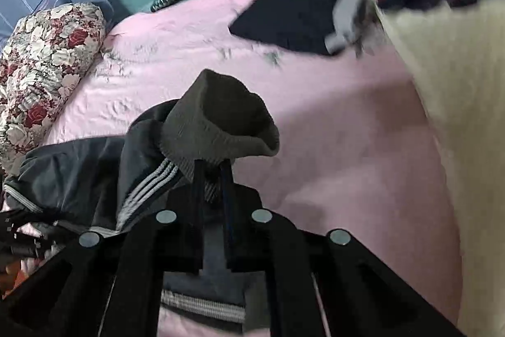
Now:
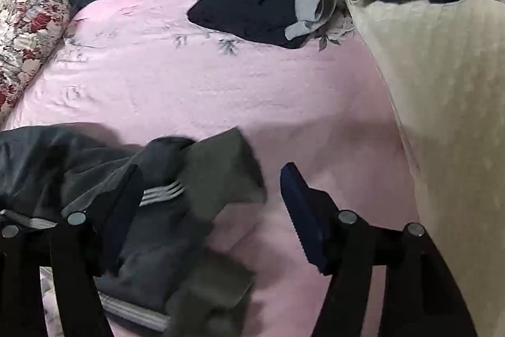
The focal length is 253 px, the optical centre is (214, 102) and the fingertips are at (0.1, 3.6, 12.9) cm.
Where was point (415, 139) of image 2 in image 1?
[444, 136]
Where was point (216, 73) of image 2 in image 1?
[265, 84]
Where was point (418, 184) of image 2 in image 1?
[448, 172]
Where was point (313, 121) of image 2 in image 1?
[358, 124]
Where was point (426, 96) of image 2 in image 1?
[452, 99]
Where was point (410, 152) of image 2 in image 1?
[440, 147]
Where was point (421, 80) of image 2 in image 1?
[447, 85]
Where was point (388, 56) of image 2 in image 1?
[419, 65]
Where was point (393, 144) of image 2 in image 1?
[426, 140]
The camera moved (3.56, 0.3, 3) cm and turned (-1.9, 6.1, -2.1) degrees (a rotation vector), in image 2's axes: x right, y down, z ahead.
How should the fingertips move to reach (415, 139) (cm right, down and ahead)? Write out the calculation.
In image 1: (444, 136)
Lens distortion: too large to triangulate
Depth by eye ~ 17.1 cm
Right of the camera ~ 17.9 cm
Down from the camera ~ 3.2 cm
Offset = (right, down, depth) - fingertips = (17.9, 3.2, 17.1) - (0.1, 3.6, 12.9) = (17.8, -0.4, 4.2) cm
Between the fingers? no
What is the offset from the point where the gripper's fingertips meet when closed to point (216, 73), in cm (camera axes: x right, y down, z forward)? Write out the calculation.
In image 1: (265, 84)
Lens distortion: small
Without the rotation = (265, 84) rotated by (1.9, -6.1, 2.1) degrees = (238, 77)
Parallax in x = 238 - 216 = 22 px
Pixels from centre = 238 - 214 = 24 px
Depth = (focal length * move right - pixels from centre * move ahead) / parallax = (253 * 3.56 - 24 * 3) / 22 = (900.68 - 72) / 22 = 828.68 / 22 = 37.7 cm
Right of the camera = (x - centre x) * depth / focal length = (216 - 214) * 37.7 / 253 = 0.3 cm
Down from the camera = (y - centre y) * depth / focal length = (73 - 102) * 37.7 / 253 = -4.3 cm
Offset = (right, down, depth) - fingertips = (0.3, -4.3, 37.7) - (0.1, 3.6, 12.9) = (0.2, -7.9, 24.8) cm
Between the fingers? no
